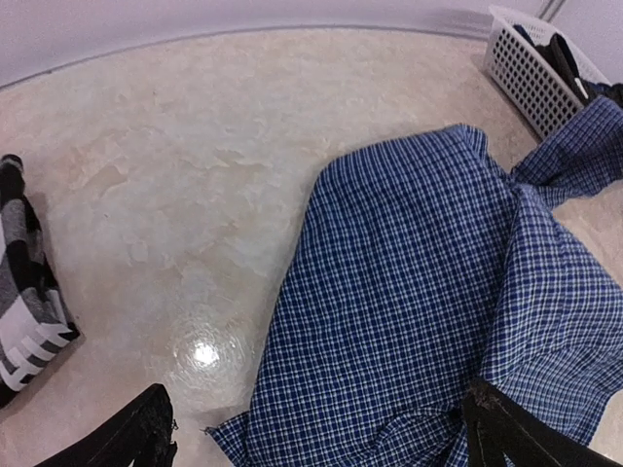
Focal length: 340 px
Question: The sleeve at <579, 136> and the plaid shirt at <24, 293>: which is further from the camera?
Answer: the sleeve

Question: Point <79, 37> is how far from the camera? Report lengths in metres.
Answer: 0.312 m

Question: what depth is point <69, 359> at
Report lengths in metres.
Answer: 0.192 m

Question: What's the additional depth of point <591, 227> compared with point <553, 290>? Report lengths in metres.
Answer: 0.204 m

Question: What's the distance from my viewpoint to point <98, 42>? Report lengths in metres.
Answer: 0.333 m

